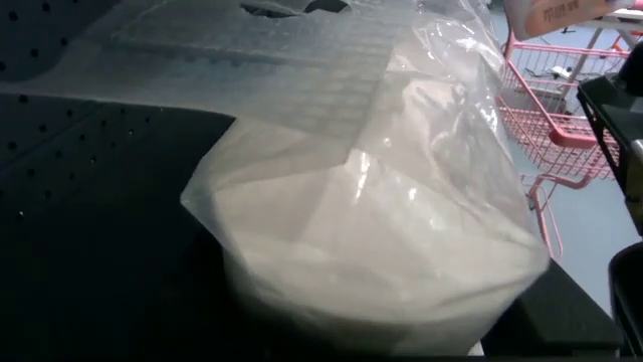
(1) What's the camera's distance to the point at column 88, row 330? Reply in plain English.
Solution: Along the camera's viewing axis, the point at column 88, row 330 is 0.221 metres out.
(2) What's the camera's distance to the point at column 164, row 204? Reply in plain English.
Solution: Along the camera's viewing axis, the point at column 164, row 204 is 0.304 metres out.
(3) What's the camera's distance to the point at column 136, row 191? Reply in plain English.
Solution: Along the camera's viewing axis, the point at column 136, row 191 is 0.309 metres out.
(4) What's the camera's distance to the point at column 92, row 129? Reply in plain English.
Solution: Along the camera's viewing axis, the point at column 92, row 129 is 0.309 metres out.
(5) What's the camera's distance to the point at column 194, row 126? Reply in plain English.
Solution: Along the camera's viewing axis, the point at column 194, row 126 is 0.372 metres out.
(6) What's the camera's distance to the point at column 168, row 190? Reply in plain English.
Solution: Along the camera's viewing axis, the point at column 168, row 190 is 0.316 metres out.
